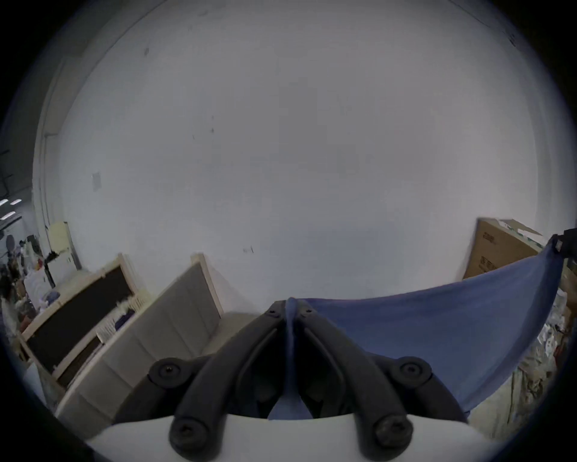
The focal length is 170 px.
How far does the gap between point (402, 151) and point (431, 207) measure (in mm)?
288

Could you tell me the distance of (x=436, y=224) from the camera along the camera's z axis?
1.990 feet

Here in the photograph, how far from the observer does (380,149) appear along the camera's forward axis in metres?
0.55

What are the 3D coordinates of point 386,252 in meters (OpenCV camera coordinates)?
(0.438, 0.093, 0.681)

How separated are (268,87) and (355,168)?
0.47 metres

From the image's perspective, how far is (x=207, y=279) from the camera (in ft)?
2.65

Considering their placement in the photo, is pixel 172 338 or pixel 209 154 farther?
pixel 209 154

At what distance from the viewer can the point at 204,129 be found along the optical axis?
59.7 cm

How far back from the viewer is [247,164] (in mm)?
634

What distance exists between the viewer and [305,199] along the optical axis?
2.151 feet

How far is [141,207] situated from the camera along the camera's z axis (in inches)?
30.21

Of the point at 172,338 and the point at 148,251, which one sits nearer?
the point at 172,338

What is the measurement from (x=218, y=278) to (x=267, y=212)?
1.489 feet

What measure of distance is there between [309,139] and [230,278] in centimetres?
73.7

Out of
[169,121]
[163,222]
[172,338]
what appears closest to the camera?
[172,338]

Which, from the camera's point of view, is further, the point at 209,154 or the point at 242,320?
the point at 242,320

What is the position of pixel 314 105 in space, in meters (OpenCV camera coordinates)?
(0.098, -0.477, 0.526)

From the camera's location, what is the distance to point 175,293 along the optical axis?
0.57 m

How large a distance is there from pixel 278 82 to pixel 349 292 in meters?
0.97

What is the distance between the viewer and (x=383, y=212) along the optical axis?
0.63 meters

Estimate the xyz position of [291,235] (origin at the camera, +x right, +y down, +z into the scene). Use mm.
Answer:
(14, 14, 709)

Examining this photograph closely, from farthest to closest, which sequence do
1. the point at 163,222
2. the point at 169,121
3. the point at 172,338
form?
the point at 163,222
the point at 169,121
the point at 172,338

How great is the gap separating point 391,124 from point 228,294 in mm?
1122
